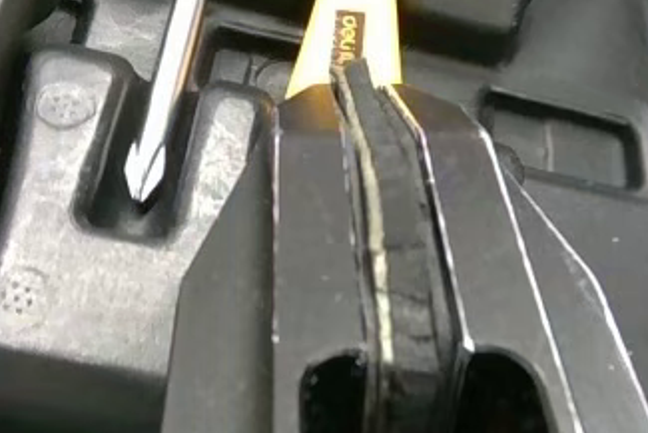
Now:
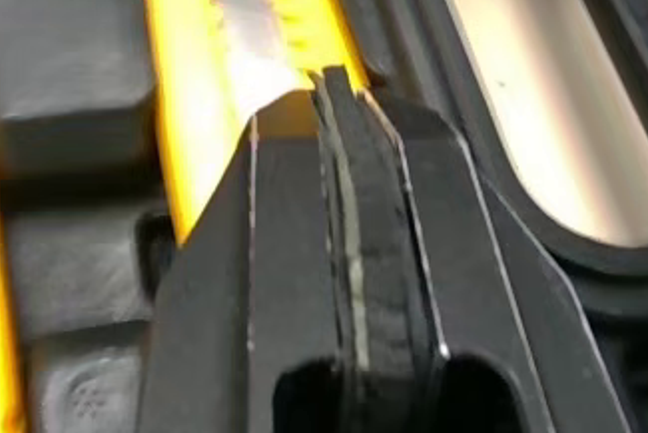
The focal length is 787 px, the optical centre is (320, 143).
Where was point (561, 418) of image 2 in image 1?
on the gripper
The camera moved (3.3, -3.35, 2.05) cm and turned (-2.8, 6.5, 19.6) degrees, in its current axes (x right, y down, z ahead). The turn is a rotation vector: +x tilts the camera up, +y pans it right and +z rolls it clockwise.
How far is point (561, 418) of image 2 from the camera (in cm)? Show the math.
Match in image 1: it moves with the camera, so can't triangulate
Depth ≈ 5.4 cm
